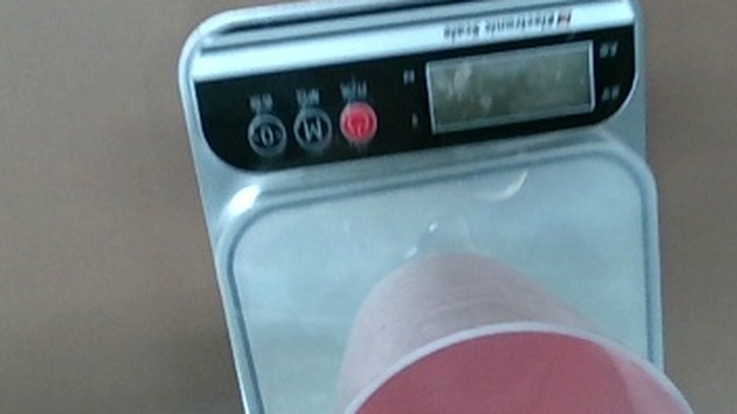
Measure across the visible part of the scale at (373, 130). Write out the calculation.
Physical size ≈ 14.3 cm
Edge pixels: (215, 258), (650, 173)
Size in pixels = sqrt((650 - 215)^2 + (258 - 173)^2) = 443 px
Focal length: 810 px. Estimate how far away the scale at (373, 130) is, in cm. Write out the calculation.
Depth = focal length * physical size / size in pixels = 810 * 14.3 / 443 = 26.1 cm
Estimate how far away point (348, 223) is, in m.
0.256
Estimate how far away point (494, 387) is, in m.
0.253
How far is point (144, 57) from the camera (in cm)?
26.0
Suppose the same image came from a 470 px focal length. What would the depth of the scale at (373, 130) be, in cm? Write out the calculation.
Depth = focal length * physical size / size in pixels = 470 * 14.3 / 443 = 15.2 cm
